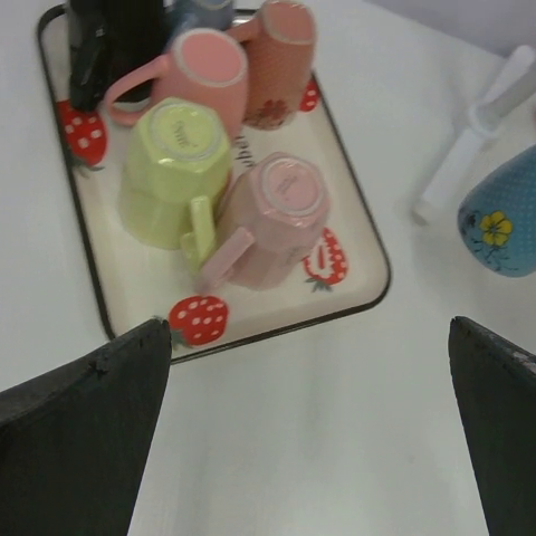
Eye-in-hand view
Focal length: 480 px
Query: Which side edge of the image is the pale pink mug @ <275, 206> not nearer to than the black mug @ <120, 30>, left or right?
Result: Left
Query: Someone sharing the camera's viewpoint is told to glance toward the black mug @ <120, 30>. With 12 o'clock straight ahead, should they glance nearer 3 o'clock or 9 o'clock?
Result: 9 o'clock
